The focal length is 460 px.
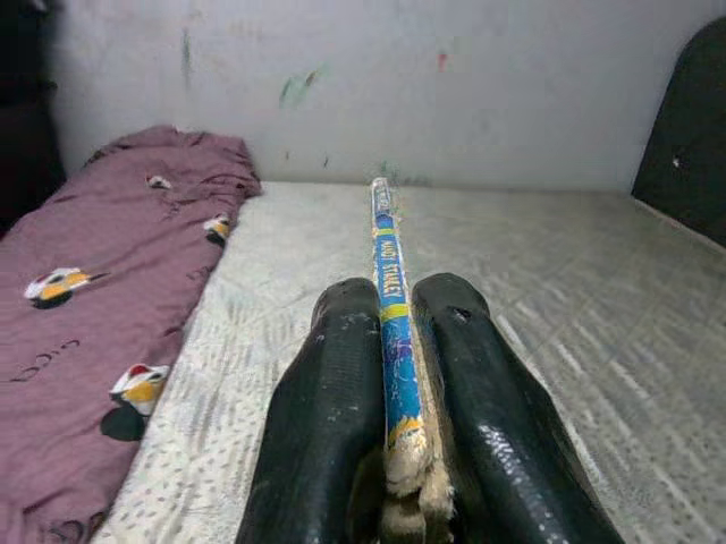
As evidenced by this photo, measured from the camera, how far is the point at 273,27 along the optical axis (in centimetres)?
123.2

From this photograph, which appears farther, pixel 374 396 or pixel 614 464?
pixel 614 464

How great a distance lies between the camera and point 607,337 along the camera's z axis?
2.580 ft

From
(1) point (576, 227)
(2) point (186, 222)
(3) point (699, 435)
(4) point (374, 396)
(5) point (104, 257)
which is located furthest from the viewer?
(1) point (576, 227)

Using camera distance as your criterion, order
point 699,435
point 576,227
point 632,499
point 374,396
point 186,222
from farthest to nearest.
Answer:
point 576,227 → point 186,222 → point 699,435 → point 632,499 → point 374,396

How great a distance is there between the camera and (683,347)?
778mm

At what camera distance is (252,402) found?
1.976 ft

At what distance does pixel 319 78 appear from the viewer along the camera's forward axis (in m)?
1.30

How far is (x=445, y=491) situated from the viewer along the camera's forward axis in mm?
61

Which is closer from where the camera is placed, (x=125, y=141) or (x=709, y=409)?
(x=709, y=409)

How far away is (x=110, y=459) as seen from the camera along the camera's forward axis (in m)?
0.49

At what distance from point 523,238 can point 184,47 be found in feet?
3.38

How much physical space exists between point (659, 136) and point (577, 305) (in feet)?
2.78

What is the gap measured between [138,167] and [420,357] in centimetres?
128.0

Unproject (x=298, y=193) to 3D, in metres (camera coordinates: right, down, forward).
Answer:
(-0.194, -0.230, 1.316)

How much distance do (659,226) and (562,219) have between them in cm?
27.8

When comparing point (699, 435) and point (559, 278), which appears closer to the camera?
point (699, 435)

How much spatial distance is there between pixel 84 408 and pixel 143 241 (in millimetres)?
454

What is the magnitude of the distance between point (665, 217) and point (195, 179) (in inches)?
52.25

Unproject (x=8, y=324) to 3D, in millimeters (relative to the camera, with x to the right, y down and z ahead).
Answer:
(-544, 77, 697)

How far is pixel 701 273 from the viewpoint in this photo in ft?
3.41

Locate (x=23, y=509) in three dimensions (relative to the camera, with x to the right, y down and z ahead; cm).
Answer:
(-32.1, 22.0, 43.2)

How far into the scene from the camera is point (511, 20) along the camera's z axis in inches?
49.84
